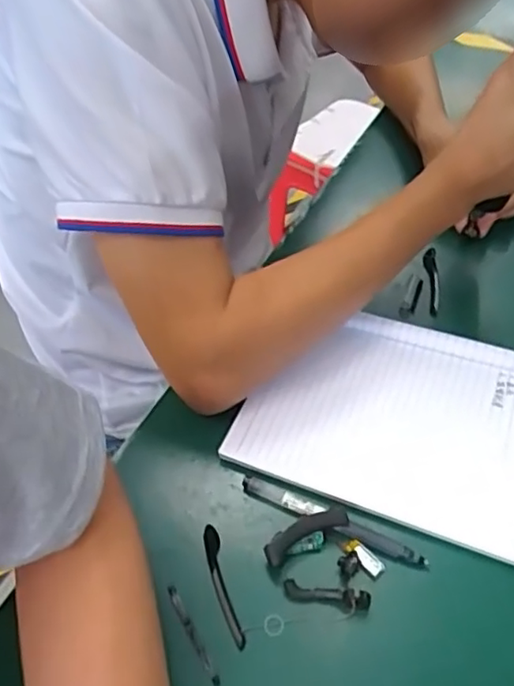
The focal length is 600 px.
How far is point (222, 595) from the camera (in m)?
0.365
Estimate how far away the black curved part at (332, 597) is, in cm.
35.8
